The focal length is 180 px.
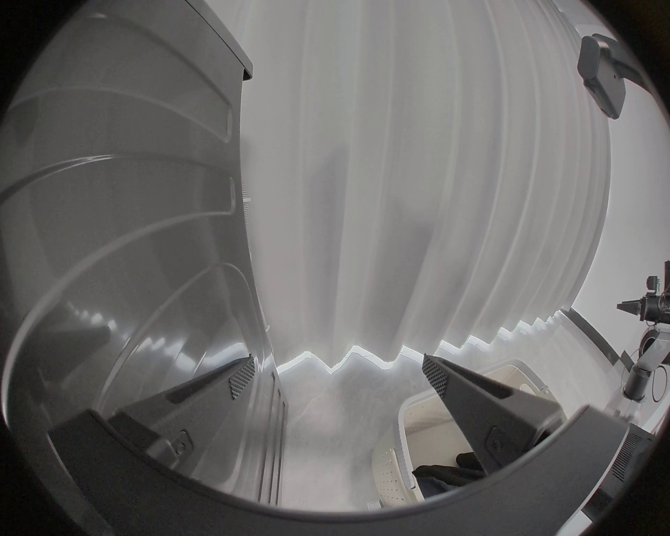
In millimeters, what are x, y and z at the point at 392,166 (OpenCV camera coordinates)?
(149, -263, 423)

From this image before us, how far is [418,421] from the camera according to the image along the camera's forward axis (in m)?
0.330

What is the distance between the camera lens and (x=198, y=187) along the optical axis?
12.5 centimetres

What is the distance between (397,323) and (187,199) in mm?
622

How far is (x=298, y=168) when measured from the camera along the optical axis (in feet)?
1.318

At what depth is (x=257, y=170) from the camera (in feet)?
1.103

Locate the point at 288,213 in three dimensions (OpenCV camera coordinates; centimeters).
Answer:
(-11.5, -13.3, 43.2)

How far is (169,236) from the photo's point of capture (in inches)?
3.82

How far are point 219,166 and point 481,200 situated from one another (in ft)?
1.957

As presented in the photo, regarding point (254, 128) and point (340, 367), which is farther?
point (340, 367)

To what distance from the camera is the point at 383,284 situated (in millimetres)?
568

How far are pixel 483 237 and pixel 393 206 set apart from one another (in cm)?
28.8

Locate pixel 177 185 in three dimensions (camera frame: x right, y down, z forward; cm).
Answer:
(-11.4, -5.9, 9.8)

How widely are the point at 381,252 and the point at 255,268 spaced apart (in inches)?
13.89

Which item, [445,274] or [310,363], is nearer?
[445,274]

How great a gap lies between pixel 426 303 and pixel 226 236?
25.41 inches

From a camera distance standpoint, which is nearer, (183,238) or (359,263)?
(183,238)

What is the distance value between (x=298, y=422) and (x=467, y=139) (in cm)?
98.4

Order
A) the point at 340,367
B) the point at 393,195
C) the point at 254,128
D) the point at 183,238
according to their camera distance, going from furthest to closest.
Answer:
1. the point at 340,367
2. the point at 393,195
3. the point at 254,128
4. the point at 183,238

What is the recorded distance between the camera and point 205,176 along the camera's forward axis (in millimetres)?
131

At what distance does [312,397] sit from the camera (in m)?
0.547

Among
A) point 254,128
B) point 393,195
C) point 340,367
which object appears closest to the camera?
point 254,128

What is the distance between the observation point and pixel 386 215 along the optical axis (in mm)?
483
